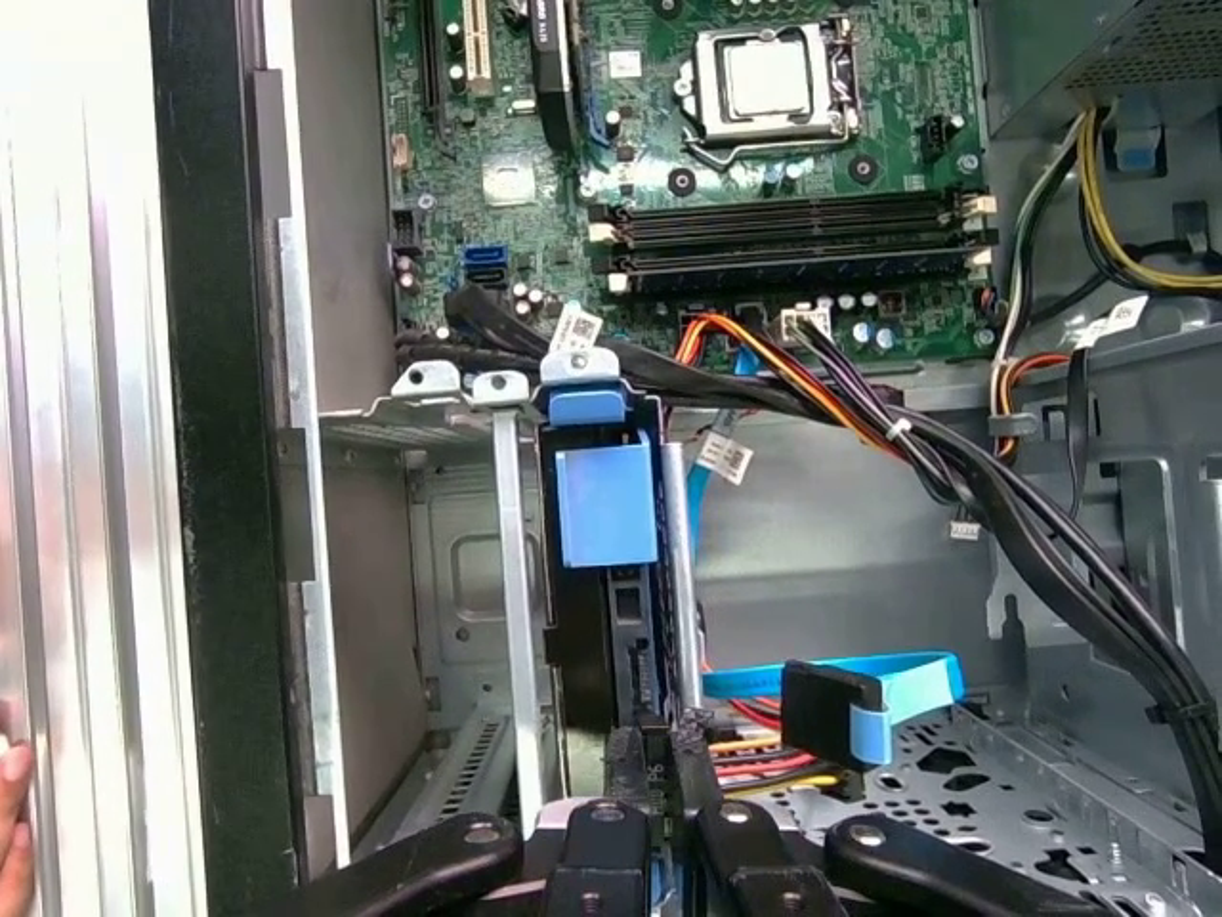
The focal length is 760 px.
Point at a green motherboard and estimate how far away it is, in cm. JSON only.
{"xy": [478, 172], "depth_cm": 30.9}
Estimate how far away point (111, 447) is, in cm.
32.8
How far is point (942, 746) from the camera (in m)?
0.288
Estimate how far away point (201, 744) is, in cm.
14.9
